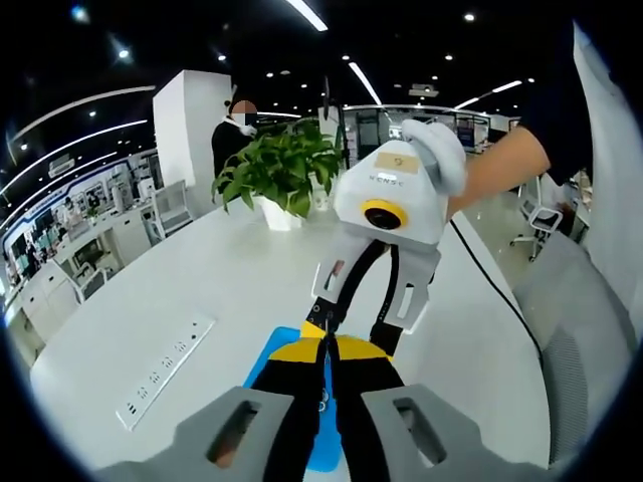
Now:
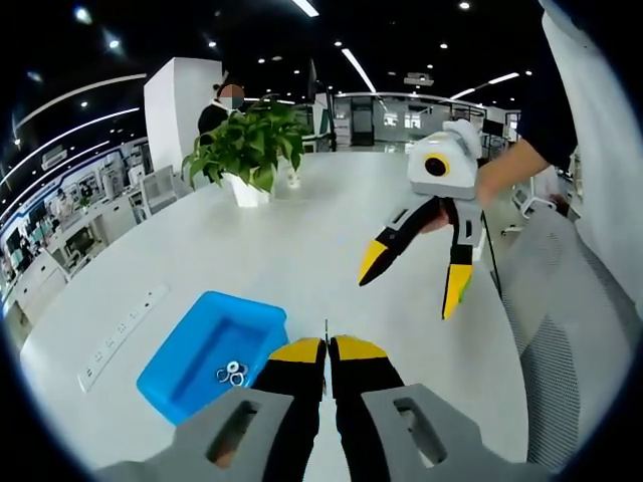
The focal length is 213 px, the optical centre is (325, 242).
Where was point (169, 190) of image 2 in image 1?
[180, 205]
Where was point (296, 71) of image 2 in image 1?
[304, 85]
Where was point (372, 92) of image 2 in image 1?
[377, 105]
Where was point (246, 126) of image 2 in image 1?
[281, 150]
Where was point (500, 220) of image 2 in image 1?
[507, 230]
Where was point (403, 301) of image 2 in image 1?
[447, 322]
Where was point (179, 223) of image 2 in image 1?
[206, 245]
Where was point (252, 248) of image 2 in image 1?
[298, 276]
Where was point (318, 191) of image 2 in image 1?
hidden
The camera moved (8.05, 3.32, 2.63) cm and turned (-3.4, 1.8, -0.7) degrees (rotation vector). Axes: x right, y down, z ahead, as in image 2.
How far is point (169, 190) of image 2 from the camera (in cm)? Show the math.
Match in image 1: (180, 205)
Lens distortion: too large to triangulate
Estimated depth ≈ 192.0 cm
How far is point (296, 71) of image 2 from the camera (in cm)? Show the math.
Match in image 1: (304, 85)
Lens distortion: too large to triangulate
Estimated depth ≈ 366.3 cm
